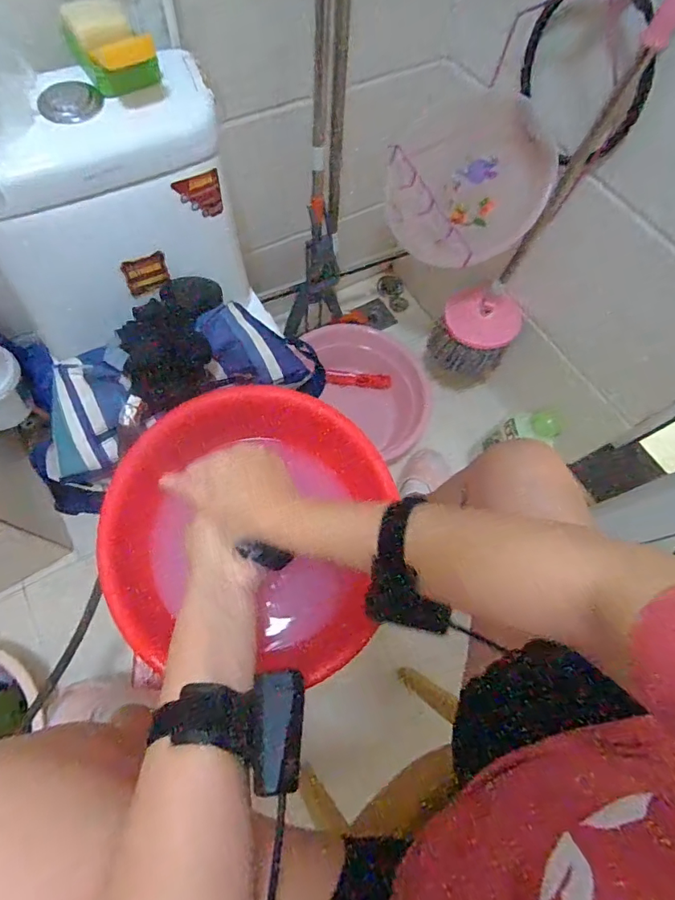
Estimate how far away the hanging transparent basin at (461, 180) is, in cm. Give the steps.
Edge pixels: (477, 94), (476, 265)
Real size: about 34.6 cm
Size in the image = sqrt((477 - 476)^2 + (265 - 94)^2) = 171 px
Focal length: about 460 px
Distance from the camera = focal length * real size / size in the image = 460 * 34.6 / 171 = 93.1 cm
